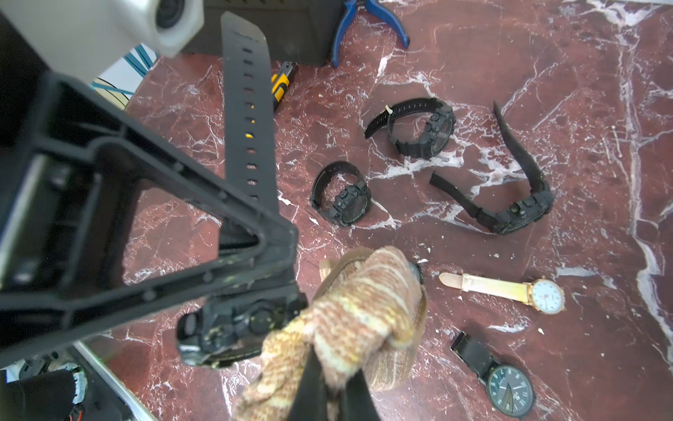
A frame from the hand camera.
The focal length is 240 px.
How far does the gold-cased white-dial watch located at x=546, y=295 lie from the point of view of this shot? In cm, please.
23.4 centimetres
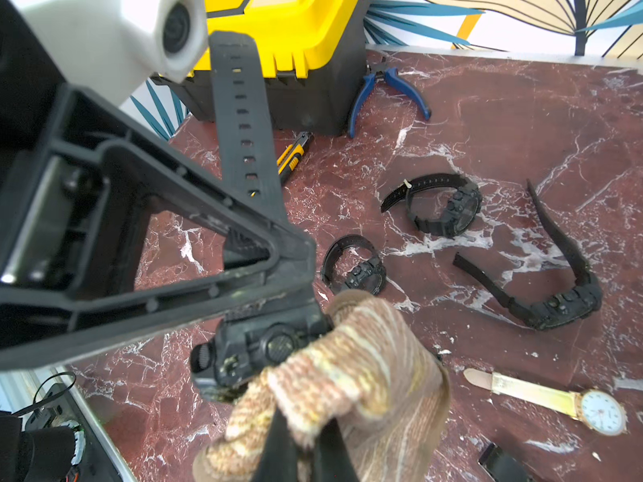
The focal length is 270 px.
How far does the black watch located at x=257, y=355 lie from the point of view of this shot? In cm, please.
8.3 centimetres
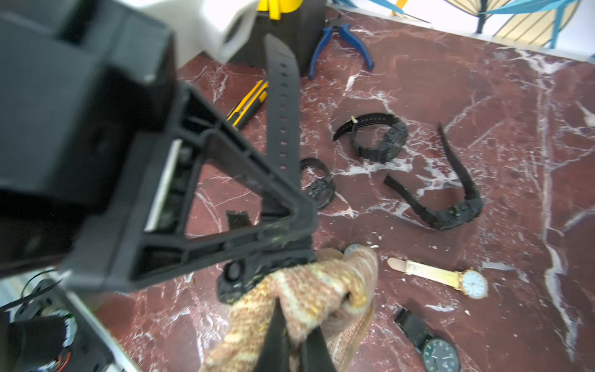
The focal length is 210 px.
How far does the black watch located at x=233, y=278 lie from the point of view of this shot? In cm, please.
10.2 centimetres
